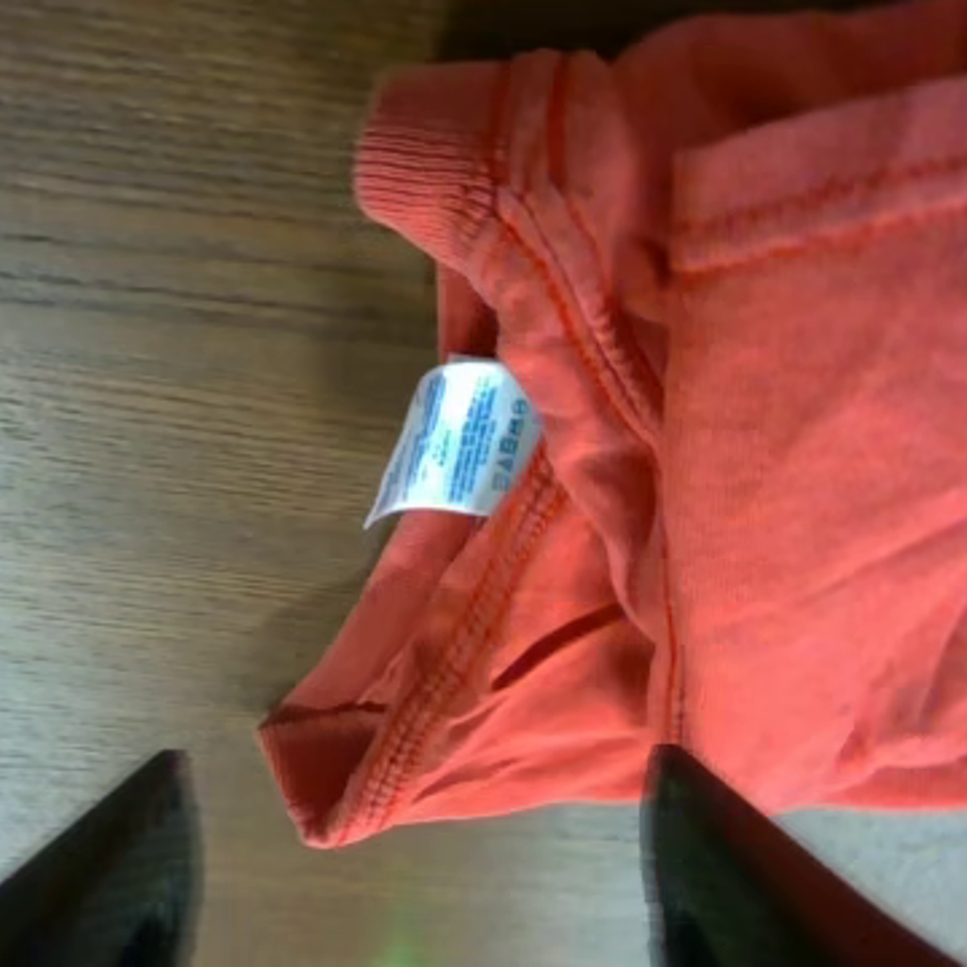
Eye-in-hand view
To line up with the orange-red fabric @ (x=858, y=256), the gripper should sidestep right.
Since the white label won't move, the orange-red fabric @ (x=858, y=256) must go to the left in the image to meet it.
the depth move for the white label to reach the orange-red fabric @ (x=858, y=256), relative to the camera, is closer
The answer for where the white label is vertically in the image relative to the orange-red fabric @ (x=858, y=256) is down.
